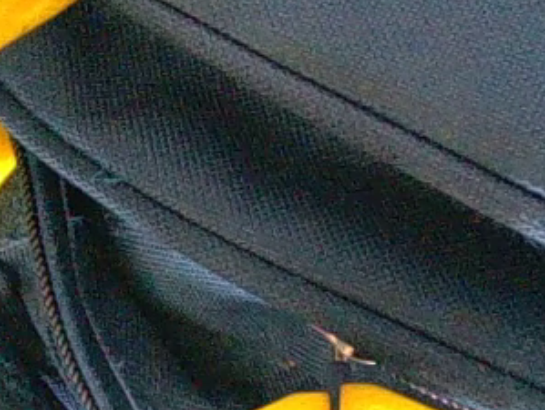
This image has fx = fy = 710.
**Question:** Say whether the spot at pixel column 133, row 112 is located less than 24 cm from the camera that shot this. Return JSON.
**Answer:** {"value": true}

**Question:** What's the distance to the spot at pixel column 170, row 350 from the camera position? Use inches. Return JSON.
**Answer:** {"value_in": 4.8}

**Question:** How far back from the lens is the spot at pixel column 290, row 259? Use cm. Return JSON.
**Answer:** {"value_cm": 9.5}

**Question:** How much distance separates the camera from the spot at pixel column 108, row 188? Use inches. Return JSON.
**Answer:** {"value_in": 4.1}

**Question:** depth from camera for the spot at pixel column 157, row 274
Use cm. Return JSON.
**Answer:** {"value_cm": 11.7}

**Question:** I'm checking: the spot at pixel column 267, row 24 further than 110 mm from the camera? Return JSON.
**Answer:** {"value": false}

